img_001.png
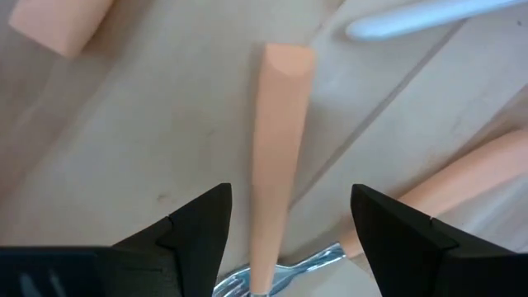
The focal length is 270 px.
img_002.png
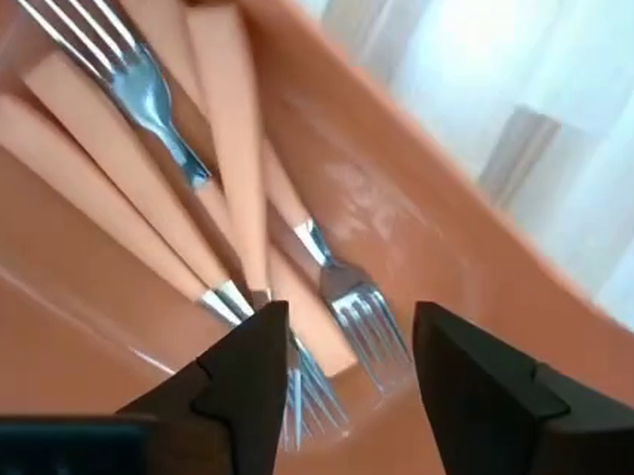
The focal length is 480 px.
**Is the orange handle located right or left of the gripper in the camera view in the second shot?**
left

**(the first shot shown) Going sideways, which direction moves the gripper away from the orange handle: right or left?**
left

